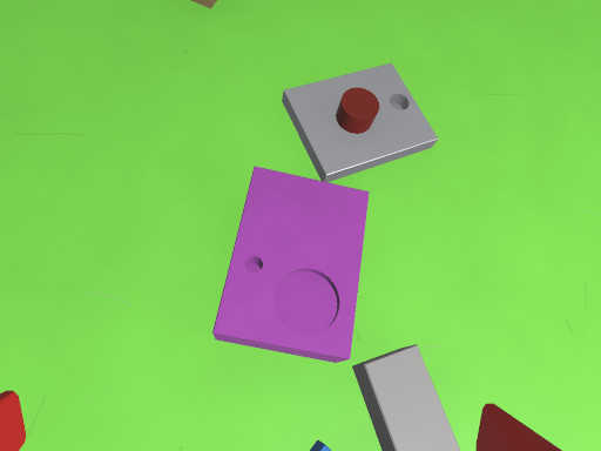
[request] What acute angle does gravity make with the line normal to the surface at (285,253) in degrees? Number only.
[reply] 0
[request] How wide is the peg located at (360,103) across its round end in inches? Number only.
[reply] 1
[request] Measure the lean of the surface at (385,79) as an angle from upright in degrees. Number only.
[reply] 90
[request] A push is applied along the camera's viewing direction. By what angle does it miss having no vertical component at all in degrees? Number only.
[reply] 66
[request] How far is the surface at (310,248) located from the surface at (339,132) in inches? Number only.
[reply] 4
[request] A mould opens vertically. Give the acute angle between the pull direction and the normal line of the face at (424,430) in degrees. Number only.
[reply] 0
